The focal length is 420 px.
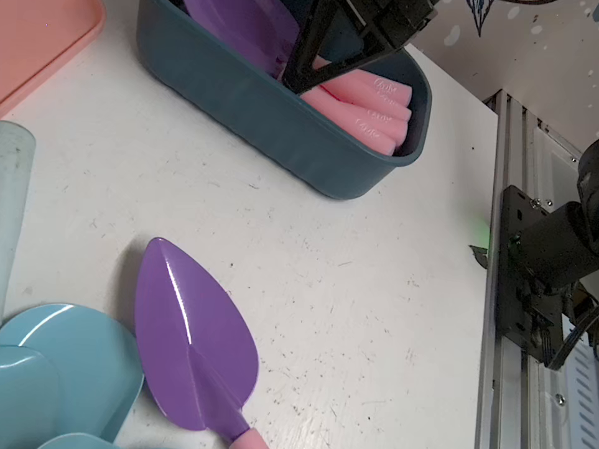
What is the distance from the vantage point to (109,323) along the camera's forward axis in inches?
8.41

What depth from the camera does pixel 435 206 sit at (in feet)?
1.418

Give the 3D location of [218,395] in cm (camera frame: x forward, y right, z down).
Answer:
(21.5, -4.4, 8.6)

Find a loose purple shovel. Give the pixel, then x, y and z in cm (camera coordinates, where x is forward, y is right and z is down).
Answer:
(195,339), at (21.9, -5.7, 5.9)

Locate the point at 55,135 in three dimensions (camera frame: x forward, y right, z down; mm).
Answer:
(262, -157, -52)

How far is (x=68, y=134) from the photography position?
0.874 feet

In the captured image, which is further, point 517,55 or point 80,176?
point 517,55

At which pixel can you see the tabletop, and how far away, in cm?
[325,255], 32.4 cm

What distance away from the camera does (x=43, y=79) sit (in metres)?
0.276

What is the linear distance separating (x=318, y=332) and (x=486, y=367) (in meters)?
0.158

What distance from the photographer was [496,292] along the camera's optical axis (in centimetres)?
40.4

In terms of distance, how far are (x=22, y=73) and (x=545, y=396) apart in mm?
462

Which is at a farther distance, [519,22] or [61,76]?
[519,22]

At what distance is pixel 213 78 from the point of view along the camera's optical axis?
303 millimetres

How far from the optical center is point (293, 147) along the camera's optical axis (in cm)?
32.4

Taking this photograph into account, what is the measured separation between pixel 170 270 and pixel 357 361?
0.144 meters

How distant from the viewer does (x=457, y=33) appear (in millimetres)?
649

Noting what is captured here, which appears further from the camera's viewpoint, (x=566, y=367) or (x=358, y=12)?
(x=566, y=367)

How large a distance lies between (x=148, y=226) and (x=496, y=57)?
58.6 cm
